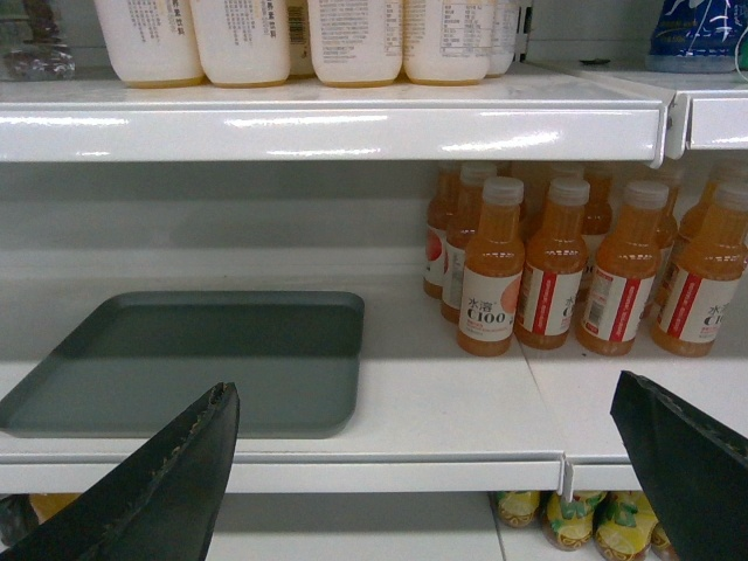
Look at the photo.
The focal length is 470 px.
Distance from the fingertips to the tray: 16.8 in.
